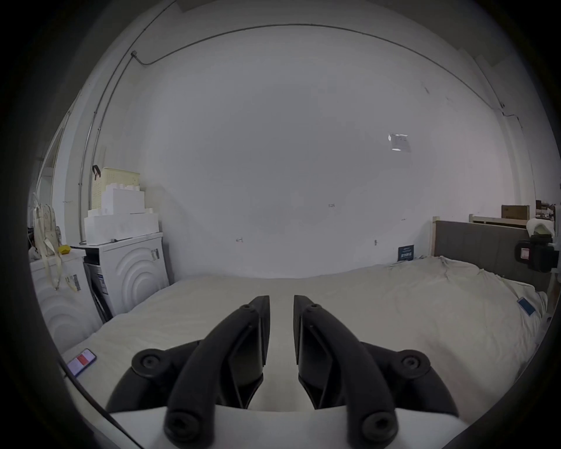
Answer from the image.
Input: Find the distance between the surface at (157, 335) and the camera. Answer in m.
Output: 0.404 meters
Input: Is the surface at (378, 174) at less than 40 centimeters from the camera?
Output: No
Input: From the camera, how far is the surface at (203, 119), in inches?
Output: 41.3 inches
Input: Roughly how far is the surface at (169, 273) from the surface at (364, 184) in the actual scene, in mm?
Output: 1694 millimeters
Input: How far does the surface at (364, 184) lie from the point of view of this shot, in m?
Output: 1.058 meters
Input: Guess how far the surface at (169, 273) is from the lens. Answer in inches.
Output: 45.5 inches
